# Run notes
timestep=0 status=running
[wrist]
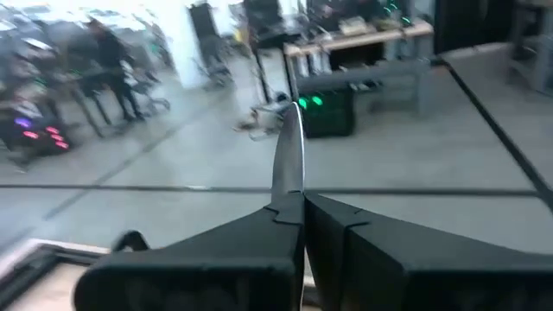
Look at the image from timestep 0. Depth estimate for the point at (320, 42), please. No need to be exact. roughly 2.3 meters
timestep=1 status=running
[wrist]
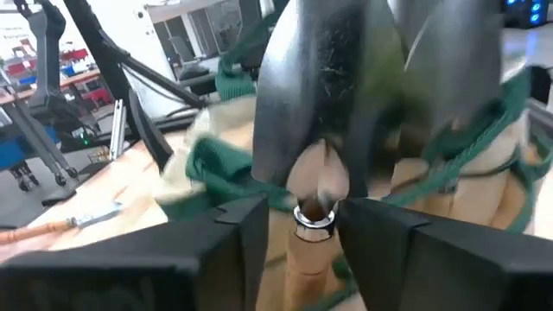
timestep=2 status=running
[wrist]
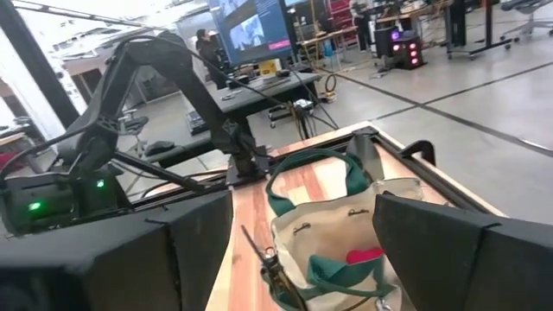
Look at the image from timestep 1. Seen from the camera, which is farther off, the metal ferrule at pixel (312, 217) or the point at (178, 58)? the point at (178, 58)
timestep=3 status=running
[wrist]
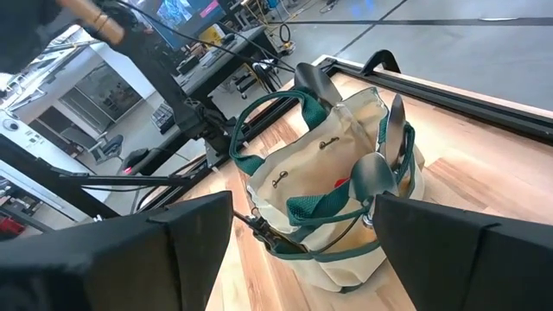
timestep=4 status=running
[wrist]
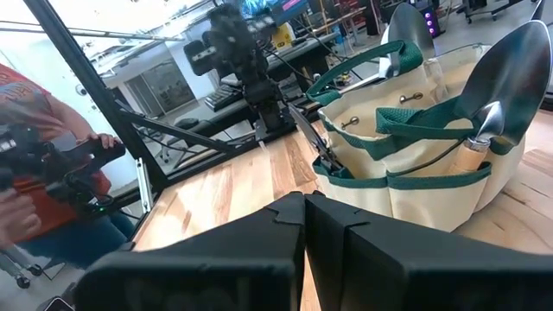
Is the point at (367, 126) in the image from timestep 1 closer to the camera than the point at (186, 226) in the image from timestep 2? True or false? false
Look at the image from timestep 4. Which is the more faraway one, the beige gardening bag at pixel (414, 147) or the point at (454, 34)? the point at (454, 34)
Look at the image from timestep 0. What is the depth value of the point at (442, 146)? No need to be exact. roughly 2.2 meters
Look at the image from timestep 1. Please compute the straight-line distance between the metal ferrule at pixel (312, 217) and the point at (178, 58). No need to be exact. roughly 4.9 meters
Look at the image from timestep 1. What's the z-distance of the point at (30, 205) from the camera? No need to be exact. roughly 2.8 meters
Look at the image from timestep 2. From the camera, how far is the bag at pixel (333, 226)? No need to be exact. roughly 0.4 meters
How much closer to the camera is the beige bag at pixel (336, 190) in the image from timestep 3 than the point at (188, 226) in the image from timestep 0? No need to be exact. 1.7 meters
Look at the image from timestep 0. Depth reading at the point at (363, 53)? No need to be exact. roughly 2.4 meters
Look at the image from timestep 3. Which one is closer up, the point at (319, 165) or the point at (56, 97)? the point at (319, 165)
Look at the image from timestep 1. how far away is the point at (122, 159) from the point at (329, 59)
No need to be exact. roughly 0.6 meters
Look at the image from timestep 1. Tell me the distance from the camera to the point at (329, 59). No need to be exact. roughly 0.1 meters
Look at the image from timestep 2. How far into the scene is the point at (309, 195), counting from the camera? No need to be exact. roughly 0.6 meters
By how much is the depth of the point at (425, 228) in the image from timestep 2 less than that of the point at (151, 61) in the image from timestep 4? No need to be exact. 4.4 meters
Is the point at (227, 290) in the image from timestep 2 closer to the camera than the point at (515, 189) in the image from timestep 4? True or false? false
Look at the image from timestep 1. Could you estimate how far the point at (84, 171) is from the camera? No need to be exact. roughly 3.0 meters
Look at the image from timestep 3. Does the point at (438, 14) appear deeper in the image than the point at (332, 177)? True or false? true
